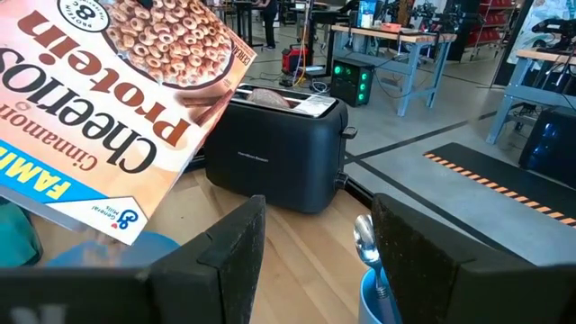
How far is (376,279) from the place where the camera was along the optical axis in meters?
0.285

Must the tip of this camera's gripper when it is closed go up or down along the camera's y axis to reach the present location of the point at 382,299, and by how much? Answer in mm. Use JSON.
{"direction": "down", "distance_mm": 117}

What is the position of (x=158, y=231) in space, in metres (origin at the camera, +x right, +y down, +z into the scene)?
(-0.205, 0.113, 0.464)

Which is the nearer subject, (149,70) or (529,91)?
(149,70)

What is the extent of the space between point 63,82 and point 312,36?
456.9 centimetres

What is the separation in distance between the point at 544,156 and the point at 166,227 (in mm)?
2774

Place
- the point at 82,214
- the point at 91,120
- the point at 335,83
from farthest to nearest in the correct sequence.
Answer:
the point at 335,83 > the point at 91,120 > the point at 82,214

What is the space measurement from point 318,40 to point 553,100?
3269 mm

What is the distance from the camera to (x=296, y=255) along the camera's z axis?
0.429 m

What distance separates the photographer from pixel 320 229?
47.7 cm

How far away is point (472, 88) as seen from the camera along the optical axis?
14.275ft

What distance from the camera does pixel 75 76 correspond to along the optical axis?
10.99 inches

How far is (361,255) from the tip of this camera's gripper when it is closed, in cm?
20.3

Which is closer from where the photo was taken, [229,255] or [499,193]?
[229,255]

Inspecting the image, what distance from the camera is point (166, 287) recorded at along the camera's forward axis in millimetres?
40

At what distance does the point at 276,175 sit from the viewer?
47.5 cm

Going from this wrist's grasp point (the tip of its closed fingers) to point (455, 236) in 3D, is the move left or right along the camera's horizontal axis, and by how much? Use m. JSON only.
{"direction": "right", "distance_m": 0.031}

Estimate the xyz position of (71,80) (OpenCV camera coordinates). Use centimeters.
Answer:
(-20.6, -7.7, 27.6)

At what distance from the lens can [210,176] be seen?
1.806ft

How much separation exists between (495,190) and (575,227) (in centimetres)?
45.2

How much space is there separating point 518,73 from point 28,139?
10.517 feet

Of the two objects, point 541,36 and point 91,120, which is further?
point 541,36

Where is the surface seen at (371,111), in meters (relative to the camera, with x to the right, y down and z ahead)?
(1.008, -0.600, 3.503)

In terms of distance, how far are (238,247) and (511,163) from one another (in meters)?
3.023

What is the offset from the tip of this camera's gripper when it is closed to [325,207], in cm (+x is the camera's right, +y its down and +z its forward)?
(5.4, 6.0, 38.6)

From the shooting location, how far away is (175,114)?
322 mm

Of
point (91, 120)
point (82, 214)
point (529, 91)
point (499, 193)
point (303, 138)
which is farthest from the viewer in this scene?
point (529, 91)
